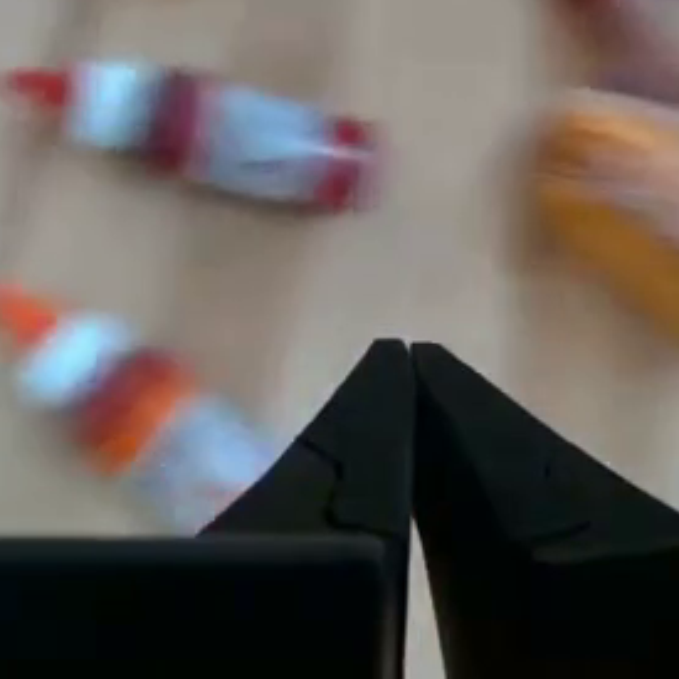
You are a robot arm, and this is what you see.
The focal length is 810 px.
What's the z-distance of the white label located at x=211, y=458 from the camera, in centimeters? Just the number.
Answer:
23.4
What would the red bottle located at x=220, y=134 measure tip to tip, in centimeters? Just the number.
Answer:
11.9
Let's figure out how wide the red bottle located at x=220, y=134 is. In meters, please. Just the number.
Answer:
0.033
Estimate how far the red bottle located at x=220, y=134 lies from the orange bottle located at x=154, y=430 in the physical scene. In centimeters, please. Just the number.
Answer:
9.3
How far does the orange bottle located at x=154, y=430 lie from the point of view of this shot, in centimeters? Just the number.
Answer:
23.0
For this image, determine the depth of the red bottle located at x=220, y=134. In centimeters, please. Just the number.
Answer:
25.5
